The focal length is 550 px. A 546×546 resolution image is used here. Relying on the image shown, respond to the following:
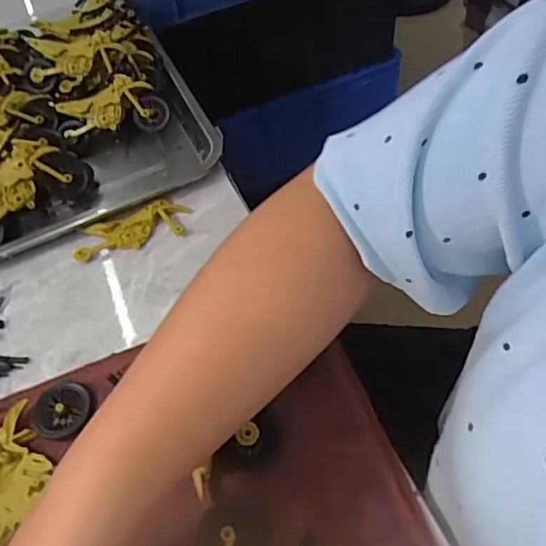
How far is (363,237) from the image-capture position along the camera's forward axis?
0.289 m

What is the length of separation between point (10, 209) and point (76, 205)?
0.190ft

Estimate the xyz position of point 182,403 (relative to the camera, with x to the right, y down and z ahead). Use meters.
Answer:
(-0.039, 0.055, 0.255)

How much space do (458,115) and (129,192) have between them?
38.4cm

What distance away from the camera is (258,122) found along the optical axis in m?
1.107

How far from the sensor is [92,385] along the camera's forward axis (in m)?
0.409

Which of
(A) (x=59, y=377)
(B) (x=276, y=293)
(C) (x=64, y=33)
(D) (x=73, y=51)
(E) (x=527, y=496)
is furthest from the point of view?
(C) (x=64, y=33)

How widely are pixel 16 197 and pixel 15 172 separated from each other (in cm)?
2.3

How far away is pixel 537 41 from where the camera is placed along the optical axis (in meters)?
0.205

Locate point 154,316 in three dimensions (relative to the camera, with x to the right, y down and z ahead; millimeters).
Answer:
(-91, 31, 444)

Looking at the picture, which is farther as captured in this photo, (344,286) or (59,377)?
(59,377)

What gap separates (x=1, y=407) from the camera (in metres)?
0.417

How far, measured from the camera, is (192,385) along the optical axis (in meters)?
0.256

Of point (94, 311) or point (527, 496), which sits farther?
point (94, 311)

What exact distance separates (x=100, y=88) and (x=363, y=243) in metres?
0.406

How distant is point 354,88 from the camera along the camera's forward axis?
44.39 inches

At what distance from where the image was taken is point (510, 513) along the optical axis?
0.247 meters

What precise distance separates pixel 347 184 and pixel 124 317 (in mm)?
237

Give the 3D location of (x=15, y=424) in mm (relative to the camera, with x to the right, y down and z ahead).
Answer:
(-169, 96, 394)

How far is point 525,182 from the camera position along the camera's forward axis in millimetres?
224

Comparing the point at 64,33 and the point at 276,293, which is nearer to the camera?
the point at 276,293

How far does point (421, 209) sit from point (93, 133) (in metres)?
0.414

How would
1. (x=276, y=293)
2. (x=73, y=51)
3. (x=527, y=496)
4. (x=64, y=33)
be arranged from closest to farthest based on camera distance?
1. (x=527, y=496)
2. (x=276, y=293)
3. (x=73, y=51)
4. (x=64, y=33)
